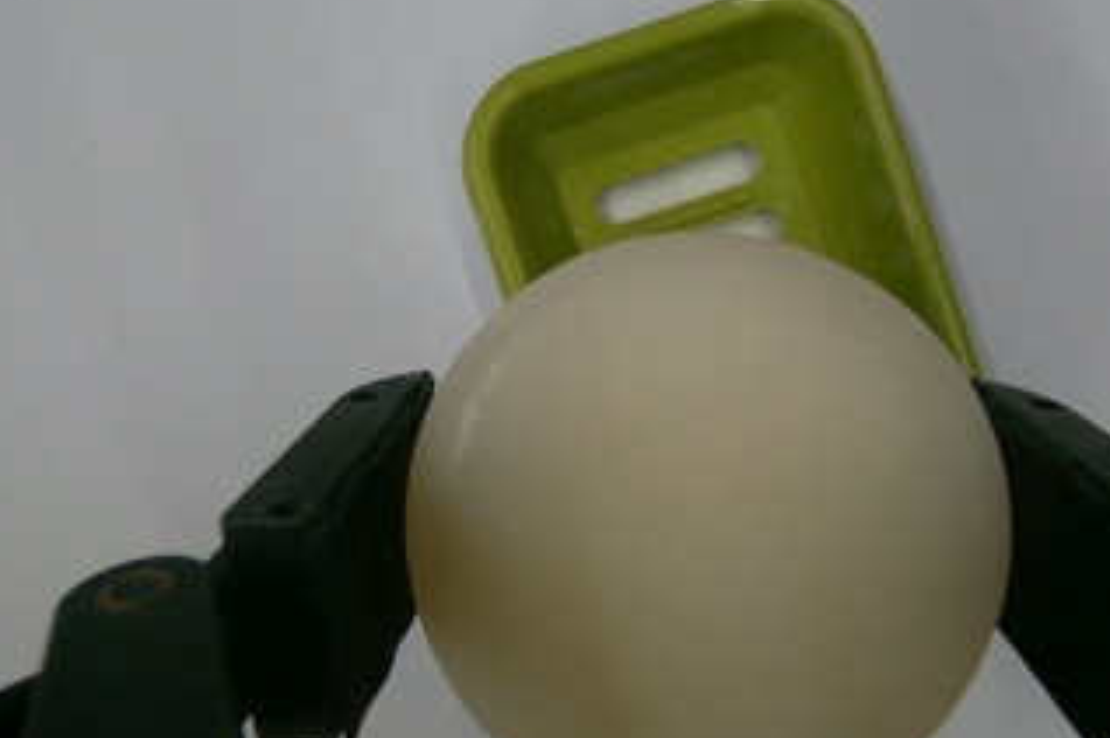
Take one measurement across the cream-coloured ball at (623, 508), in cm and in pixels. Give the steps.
Physical span ≈ 6.3 cm
Endpoints: (411, 508), (1006, 508)
Span in the image = 1006 − 411 = 595 px
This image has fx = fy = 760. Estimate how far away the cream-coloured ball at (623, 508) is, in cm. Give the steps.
Distance = focal length × physical span / span in the image = 760 × 6.3 / 595 = 8.0 cm
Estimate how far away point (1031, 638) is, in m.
0.081
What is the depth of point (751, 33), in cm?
17.3
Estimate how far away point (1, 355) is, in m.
0.204
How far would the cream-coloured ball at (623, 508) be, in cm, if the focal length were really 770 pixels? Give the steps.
Distance = focal length × physical span / span in the image = 770 × 6.3 / 595 = 8.2 cm
